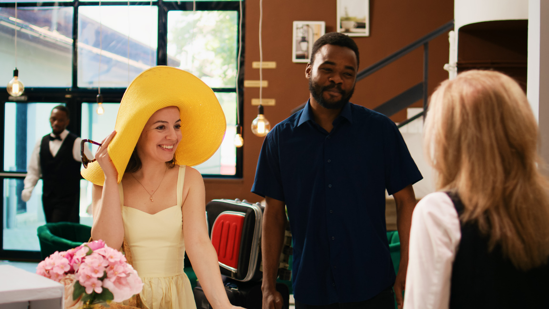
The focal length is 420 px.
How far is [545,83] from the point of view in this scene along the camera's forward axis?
5.03 feet

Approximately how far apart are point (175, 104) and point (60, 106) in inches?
149

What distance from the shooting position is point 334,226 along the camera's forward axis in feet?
4.90

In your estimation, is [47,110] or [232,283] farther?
[47,110]

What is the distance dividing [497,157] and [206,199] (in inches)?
199

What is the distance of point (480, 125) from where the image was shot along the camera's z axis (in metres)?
0.79

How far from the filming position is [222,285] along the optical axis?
53.8 inches

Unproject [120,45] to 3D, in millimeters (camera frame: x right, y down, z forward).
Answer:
(-2141, -1519, 5789)

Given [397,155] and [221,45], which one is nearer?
[397,155]

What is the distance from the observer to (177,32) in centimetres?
569

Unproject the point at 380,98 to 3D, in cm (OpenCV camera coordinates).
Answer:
(135, -71, 534)

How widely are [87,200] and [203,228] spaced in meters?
4.96

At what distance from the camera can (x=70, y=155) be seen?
15.8 feet

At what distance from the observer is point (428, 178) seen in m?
4.52

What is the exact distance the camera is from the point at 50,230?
3.47 m

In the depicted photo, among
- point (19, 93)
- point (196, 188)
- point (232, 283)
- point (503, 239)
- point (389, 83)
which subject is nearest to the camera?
point (503, 239)

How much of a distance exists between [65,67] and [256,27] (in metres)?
2.73

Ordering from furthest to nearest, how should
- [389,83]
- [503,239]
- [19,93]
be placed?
[389,83], [19,93], [503,239]

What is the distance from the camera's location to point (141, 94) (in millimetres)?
1413

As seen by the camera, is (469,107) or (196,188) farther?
(196,188)

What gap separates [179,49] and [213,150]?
438cm

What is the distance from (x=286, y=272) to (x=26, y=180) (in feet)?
13.2

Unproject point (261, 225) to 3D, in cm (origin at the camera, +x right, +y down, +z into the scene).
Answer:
(-7, 39, 230)
